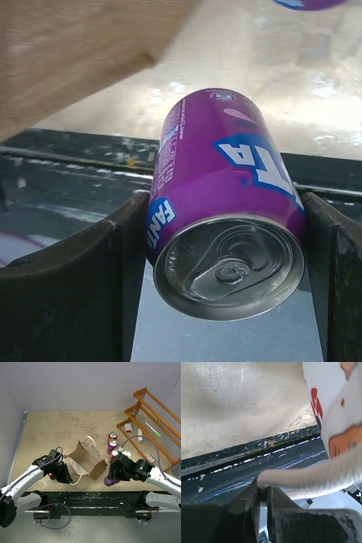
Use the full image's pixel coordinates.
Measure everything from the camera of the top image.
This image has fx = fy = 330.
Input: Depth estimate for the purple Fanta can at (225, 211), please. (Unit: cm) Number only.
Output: 10.6
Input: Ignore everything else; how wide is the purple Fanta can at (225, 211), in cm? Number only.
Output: 5.8
